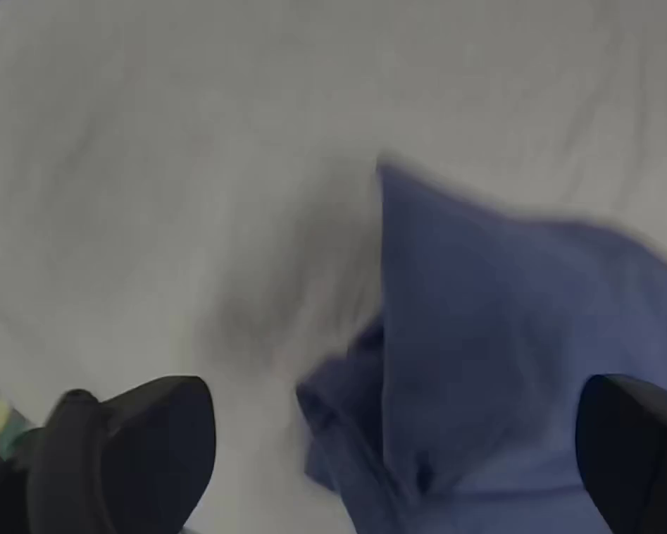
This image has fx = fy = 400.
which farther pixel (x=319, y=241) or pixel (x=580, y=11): Pixel (x=580, y=11).
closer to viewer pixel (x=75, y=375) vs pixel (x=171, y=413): Pixel (x=171, y=413).
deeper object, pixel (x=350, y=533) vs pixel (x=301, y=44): Pixel (x=301, y=44).
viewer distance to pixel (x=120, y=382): 17.5cm.
